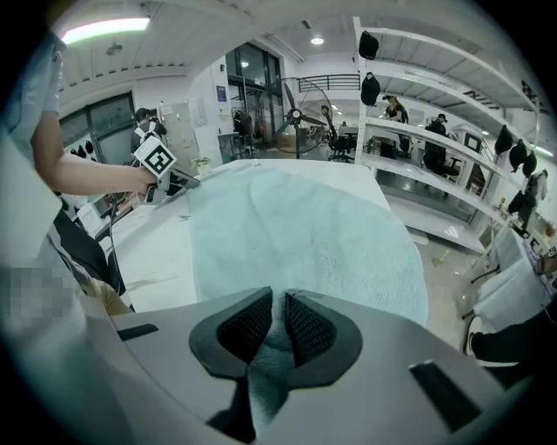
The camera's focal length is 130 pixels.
**Question:** Give me the depth of point [365, 295].
**Answer:** 11.2 cm or so.

**Question:** How far does point [201, 138] lie from the point of view of this shot?
**Answer:** The camera is 219.8 cm from point [201, 138].

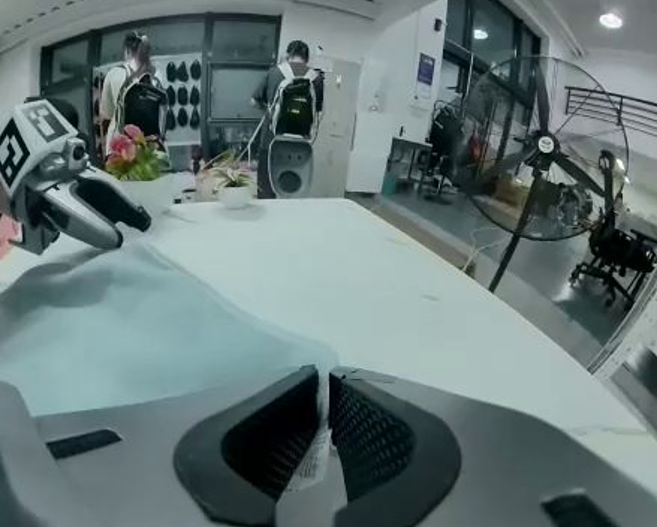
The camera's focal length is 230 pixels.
**Question:** Give me the depth of point [328, 101].
**Answer:** 221.5 cm or so.

**Question:** How far does point [169, 144] lie from the point of view of this shot?
**Answer:** The camera is 245.6 cm from point [169, 144].

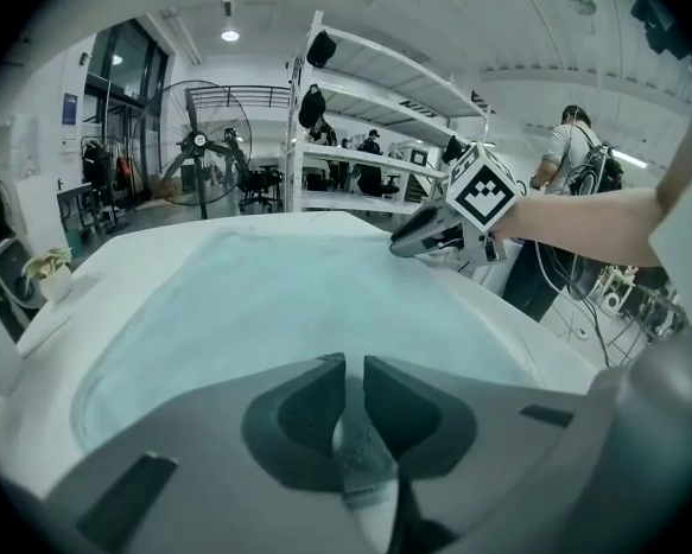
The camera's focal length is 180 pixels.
**Question:** Give me the depth of point [496, 182].
**Answer:** 14.0 cm or so.

**Question:** How far does point [505, 236] lie from the point of view of this shot?
**Answer:** The camera is 20.0 cm from point [505, 236].

